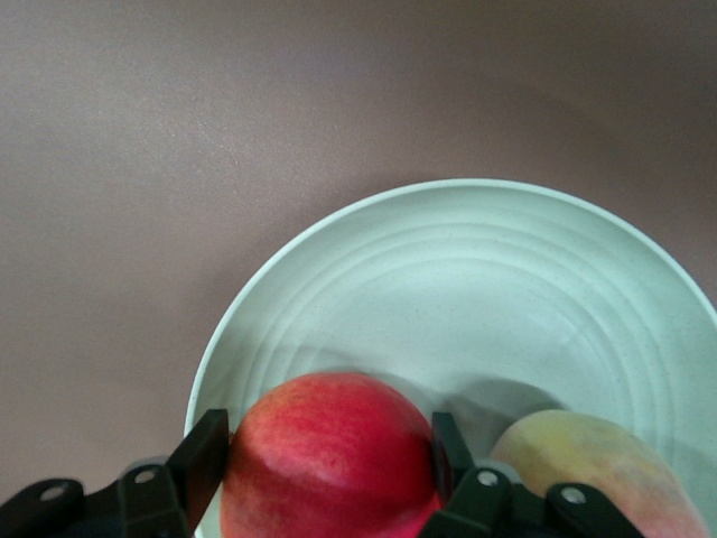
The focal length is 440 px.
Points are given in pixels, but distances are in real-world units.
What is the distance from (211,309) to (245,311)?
27 millimetres

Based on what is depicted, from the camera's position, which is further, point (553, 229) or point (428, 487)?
point (553, 229)

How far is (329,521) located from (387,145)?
14.2 centimetres

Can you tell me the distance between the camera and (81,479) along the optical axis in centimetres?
20.0

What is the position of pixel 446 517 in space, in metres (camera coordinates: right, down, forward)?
(0.018, 0.052, 0.090)

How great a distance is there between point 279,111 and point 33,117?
0.107m

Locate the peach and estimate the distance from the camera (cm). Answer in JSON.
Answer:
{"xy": [588, 471], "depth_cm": 14.0}

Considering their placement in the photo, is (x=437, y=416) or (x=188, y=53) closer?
(x=437, y=416)

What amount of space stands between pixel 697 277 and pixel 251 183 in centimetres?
20.1

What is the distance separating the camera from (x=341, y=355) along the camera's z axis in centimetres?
19.2

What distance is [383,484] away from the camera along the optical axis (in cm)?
13.3

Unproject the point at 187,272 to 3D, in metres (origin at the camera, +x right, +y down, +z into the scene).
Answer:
(-0.077, 0.001, 0.191)

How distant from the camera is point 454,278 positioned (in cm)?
18.9

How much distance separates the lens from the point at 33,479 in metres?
0.200

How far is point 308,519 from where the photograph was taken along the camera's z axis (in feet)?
0.415

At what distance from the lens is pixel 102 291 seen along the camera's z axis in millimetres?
192

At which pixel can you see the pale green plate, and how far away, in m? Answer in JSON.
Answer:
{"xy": [471, 291], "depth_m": 0.190}

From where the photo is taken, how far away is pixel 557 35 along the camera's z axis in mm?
181

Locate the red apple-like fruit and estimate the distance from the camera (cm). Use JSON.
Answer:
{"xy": [329, 455], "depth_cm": 13.3}

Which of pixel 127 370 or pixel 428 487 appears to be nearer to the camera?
pixel 428 487
